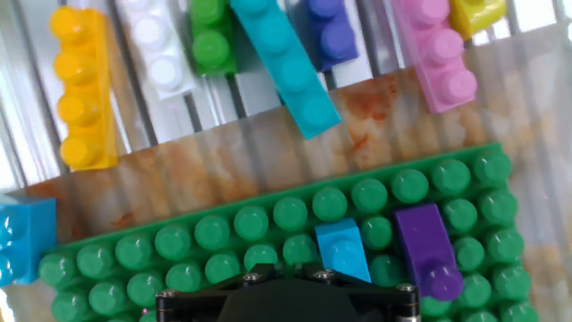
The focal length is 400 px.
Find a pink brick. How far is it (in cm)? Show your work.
Location: (433, 41)
Opposite edges: (411, 58), (462, 40)
Size in pixels = sqrt((462 - 411)^2 + (58 - 40)^2) = 54 px
Physical size: about 4.1 cm
Depth = focal length * physical size / size in pixels = 400 * 4.1 / 54 = 30.4 cm
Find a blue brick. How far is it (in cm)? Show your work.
Location: (269, 29)
Opposite edges: (268, 71), (304, 51)
Size in pixels = sqrt((304 - 268)^2 + (71 - 51)^2) = 41 px
Physical size: about 3.1 cm
Depth = focal length * physical size / size in pixels = 400 * 3.1 / 41 = 30.2 cm
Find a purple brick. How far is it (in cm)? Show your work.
Location: (435, 275)
Opposite edges: (412, 208), (444, 299)
Size in pixels = sqrt((444 - 412)^2 + (299 - 208)^2) = 96 px
Physical size: about 6.8 cm
Depth = focal length * physical size / size in pixels = 400 * 6.8 / 96 = 28.3 cm
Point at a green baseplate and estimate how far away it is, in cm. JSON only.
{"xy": [108, 272], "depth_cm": 32.6}
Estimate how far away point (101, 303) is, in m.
0.320
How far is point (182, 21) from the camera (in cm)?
34.4
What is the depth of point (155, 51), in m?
0.314
